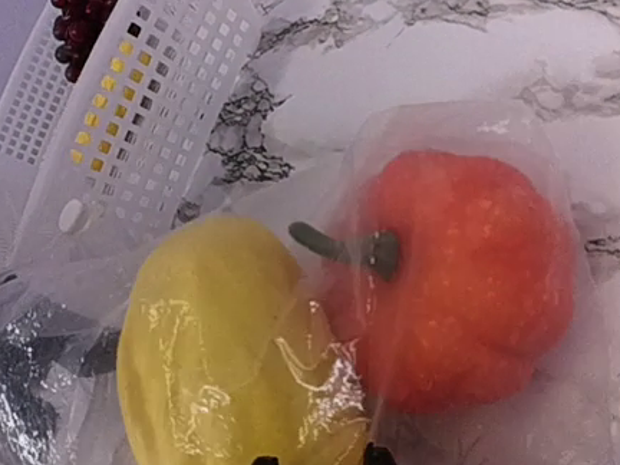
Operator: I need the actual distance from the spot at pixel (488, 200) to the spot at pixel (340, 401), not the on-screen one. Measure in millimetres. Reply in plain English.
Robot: The Euclidean distance from the spot at pixel (488, 200) to the spot at pixel (340, 401) measures 62mm.
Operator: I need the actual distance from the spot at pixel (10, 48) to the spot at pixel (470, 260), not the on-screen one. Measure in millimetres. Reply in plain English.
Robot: The Euclidean distance from the spot at pixel (10, 48) to the spot at pixel (470, 260) measures 766mm.
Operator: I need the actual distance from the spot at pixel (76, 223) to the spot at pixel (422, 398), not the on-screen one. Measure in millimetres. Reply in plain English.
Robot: The Euclidean distance from the spot at pixel (76, 223) to the spot at pixel (422, 398) measures 196mm.
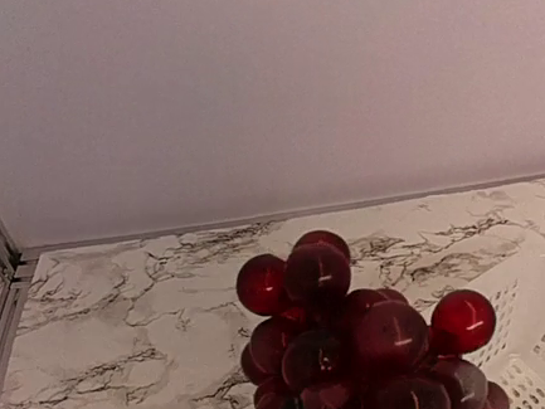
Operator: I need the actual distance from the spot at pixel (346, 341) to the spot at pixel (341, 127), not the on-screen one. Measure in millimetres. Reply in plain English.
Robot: The Euclidean distance from the spot at pixel (346, 341) to the spot at pixel (341, 127) measures 378mm.
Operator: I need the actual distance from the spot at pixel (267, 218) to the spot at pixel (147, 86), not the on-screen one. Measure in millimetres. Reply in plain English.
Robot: The Euclidean distance from the spot at pixel (267, 218) to the spot at pixel (147, 86) measures 213mm.
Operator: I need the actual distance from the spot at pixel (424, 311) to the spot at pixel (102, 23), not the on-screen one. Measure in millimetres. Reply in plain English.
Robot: The Euclidean distance from the spot at pixel (424, 311) to the spot at pixel (102, 23) measures 415mm.
